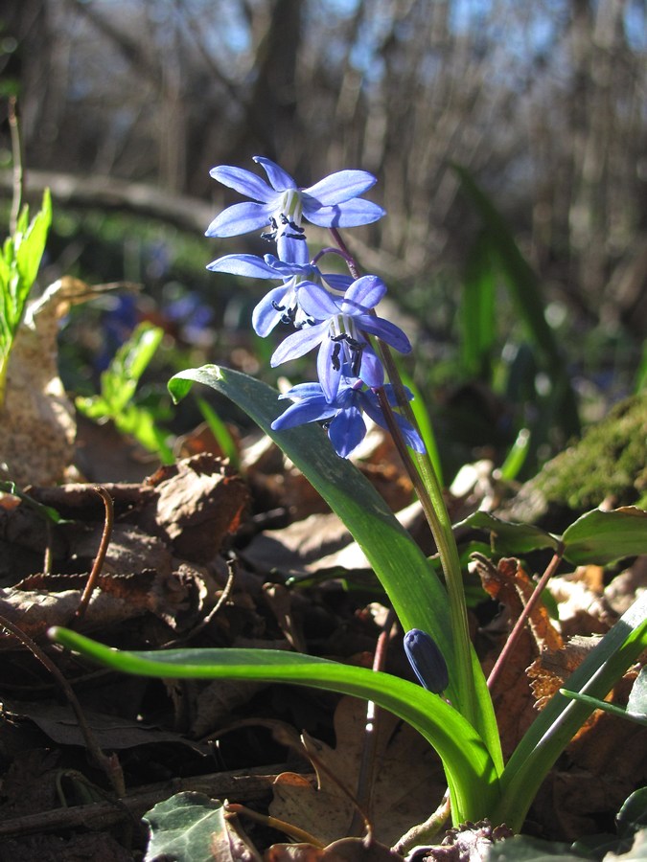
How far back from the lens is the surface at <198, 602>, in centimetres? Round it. It's about 32 centimetres away.
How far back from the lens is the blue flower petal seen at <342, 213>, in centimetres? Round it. The camera is 25 centimetres from the blue flower petal seen at <342, 213>.
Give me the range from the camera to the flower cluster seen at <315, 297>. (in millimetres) 245 millimetres, roughly.
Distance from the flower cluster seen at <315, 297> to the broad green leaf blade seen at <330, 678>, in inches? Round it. ~3 inches
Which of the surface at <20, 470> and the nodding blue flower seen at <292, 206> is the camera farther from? That would be the surface at <20, 470>.
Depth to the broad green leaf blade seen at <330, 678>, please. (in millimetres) I'd say 232 millimetres.
